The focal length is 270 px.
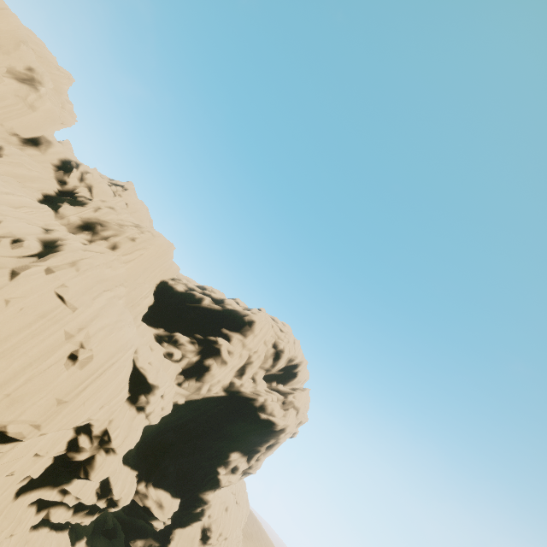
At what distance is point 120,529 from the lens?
45094mm

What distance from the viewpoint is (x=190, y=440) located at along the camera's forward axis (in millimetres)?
39219

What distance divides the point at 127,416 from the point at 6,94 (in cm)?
3803

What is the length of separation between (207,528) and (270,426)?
2354 centimetres

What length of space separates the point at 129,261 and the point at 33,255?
989 centimetres

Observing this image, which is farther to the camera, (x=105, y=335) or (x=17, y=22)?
(x=17, y=22)

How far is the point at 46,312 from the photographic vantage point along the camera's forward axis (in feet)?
60.4

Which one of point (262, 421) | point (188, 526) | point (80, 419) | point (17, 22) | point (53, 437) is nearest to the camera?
point (80, 419)

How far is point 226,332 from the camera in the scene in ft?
122

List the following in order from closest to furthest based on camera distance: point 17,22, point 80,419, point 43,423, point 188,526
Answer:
point 43,423 < point 80,419 < point 17,22 < point 188,526

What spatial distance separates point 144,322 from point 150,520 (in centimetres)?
2924

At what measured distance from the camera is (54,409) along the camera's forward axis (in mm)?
18047

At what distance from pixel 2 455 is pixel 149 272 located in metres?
22.5

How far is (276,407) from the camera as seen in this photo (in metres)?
40.2

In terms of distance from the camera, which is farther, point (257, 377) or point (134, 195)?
point (134, 195)

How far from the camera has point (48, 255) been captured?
68.3 ft

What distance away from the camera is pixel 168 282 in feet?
133

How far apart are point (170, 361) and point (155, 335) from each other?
142 inches

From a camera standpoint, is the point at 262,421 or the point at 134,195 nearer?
the point at 262,421

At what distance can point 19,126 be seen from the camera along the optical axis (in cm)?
3381

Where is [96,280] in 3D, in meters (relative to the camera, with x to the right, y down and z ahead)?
(-14.65, 0.60, 22.59)

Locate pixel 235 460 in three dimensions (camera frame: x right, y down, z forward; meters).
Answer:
(-5.80, 28.46, 41.69)

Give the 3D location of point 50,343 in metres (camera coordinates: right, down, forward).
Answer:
(-15.03, 4.70, 18.47)
